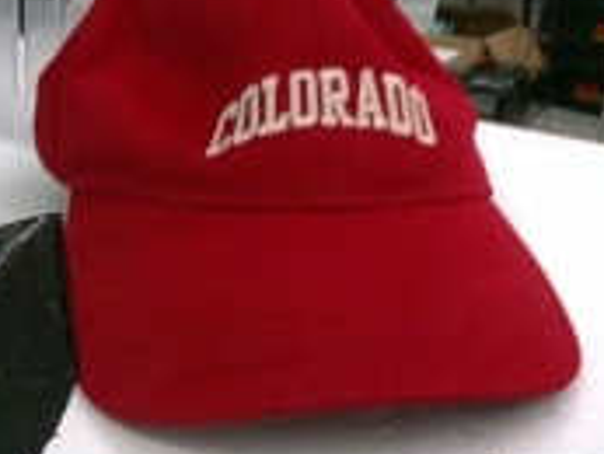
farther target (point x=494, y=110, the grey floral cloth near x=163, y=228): grey floral cloth not visible
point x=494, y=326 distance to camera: 20.8 cm
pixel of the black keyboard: not in the image
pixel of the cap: x=298, y=186
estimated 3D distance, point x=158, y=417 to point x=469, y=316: 8.8 cm
